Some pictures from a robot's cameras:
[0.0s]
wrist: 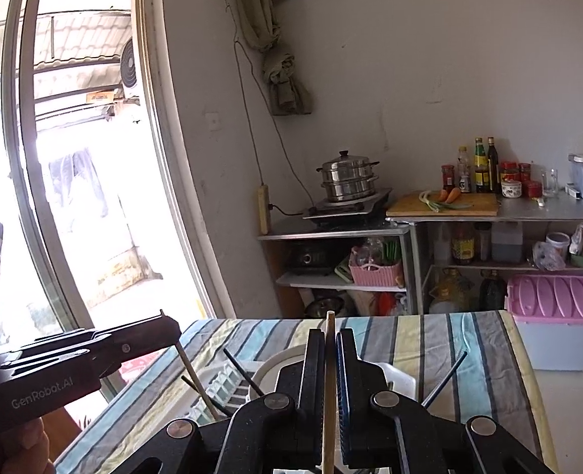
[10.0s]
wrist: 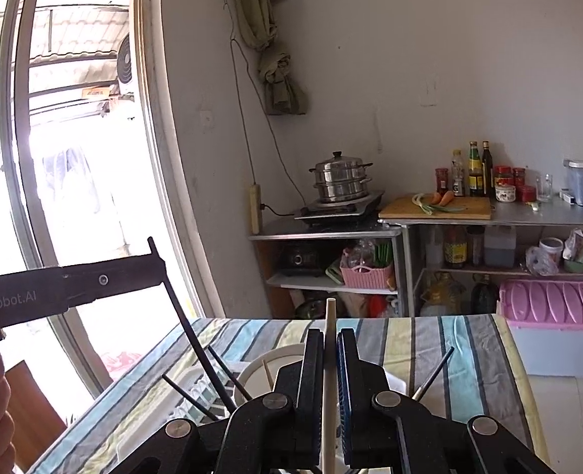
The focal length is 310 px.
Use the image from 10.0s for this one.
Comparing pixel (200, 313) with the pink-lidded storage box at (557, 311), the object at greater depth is pixel (200, 313).
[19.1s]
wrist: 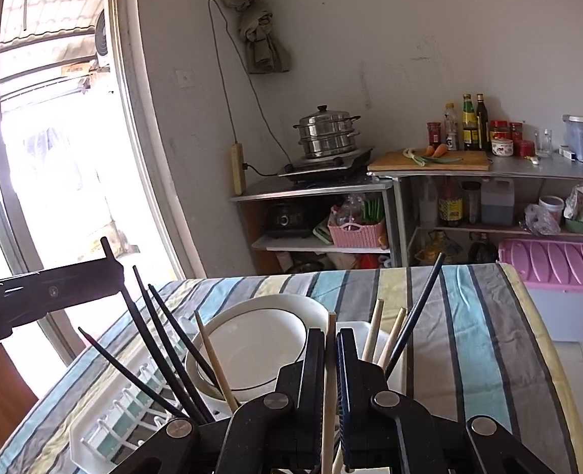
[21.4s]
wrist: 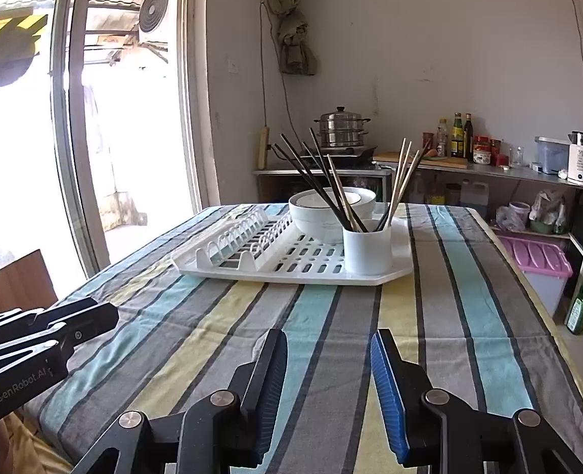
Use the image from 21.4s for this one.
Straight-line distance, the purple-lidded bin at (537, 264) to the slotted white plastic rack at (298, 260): 1.26m.
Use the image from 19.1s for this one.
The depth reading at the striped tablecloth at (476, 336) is 0.31m.
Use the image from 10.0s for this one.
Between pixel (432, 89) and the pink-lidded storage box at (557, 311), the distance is 1.16m.
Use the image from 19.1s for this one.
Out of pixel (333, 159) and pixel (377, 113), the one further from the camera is pixel (377, 113).
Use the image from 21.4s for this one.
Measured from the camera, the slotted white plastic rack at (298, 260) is 0.49m away.
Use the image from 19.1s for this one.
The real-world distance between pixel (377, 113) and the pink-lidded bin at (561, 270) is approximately 1.10m.
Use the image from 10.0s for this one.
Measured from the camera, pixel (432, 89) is 1.28m away.
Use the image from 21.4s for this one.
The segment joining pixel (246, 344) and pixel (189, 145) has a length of 1.32m.
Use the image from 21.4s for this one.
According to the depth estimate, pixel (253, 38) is 1.48m from the camera.
